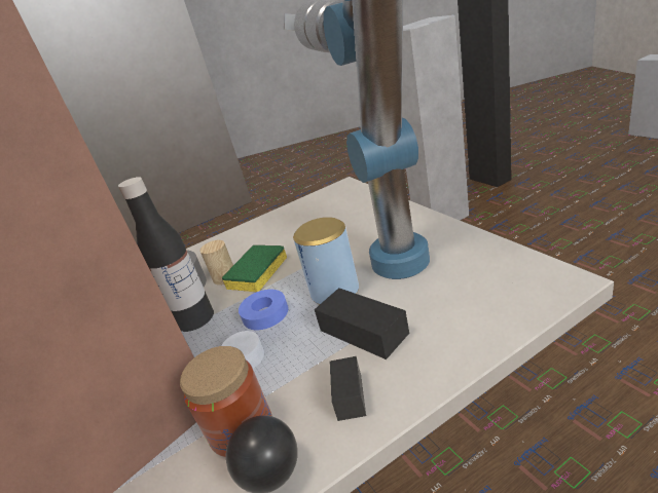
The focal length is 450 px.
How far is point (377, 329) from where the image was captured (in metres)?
0.52

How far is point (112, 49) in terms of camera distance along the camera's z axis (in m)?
2.24

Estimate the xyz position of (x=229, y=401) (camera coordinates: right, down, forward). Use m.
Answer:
(-0.094, 0.147, 0.422)

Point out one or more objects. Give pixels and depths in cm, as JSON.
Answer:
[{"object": "box", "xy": [363, 321], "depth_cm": 53.7}, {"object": "can", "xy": [326, 257], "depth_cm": 59.5}, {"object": "bottle", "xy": [168, 259], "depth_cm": 60.6}, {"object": "sponge", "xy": [254, 268], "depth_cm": 73.0}]

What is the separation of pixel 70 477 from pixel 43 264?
211mm

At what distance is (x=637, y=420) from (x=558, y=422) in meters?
0.18

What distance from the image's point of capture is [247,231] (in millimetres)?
917

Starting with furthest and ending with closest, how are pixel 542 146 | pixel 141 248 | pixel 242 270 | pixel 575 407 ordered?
pixel 542 146 > pixel 575 407 > pixel 242 270 > pixel 141 248

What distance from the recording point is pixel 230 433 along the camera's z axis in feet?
1.43

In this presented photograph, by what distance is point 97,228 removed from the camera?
0.39 m

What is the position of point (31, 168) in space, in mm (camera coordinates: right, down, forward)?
(-231, -60, 346)

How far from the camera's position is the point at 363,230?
0.81 metres

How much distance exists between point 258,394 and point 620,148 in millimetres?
2637

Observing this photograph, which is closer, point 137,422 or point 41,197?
point 41,197

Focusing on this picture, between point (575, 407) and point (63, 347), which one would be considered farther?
point (575, 407)

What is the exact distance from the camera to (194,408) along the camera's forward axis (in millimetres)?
425

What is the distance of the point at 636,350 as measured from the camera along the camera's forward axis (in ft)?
4.22

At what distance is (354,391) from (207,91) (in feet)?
7.95
